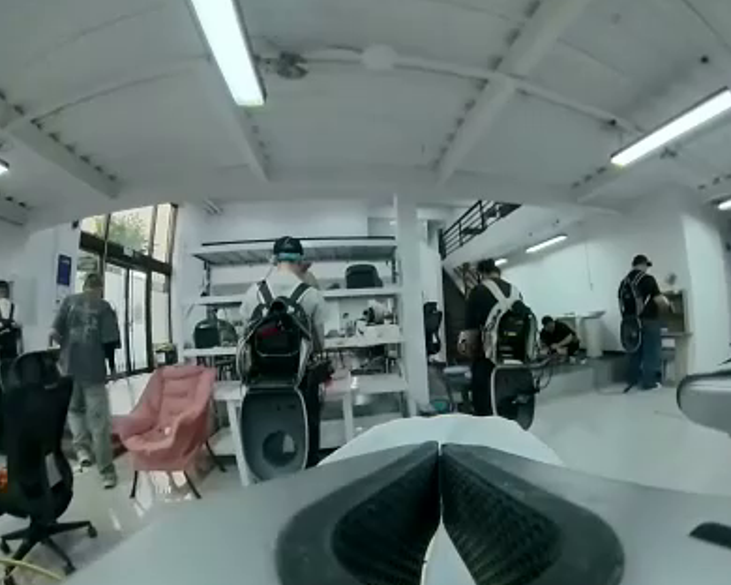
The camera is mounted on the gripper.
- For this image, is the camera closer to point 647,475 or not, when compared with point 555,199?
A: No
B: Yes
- B
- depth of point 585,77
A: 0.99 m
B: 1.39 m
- B
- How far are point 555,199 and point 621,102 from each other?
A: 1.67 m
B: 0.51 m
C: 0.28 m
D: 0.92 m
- A
